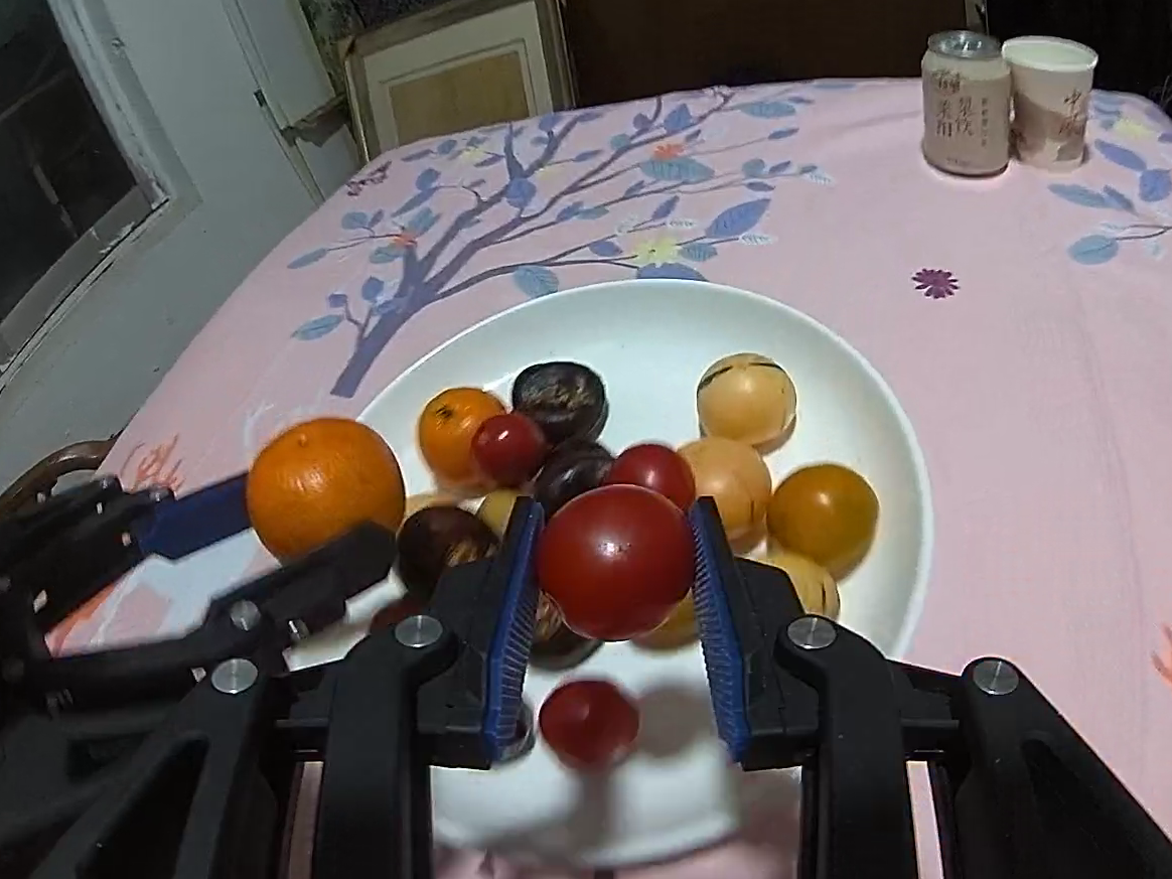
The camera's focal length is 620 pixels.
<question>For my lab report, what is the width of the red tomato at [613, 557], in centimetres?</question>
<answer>2.8 centimetres</answer>
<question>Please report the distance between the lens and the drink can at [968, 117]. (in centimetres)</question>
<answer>34.1 centimetres</answer>
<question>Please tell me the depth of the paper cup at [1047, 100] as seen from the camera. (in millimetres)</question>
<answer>315 millimetres</answer>
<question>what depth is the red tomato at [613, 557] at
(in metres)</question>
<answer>0.104 metres</answer>
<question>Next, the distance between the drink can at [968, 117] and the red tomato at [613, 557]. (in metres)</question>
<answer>0.385 metres</answer>
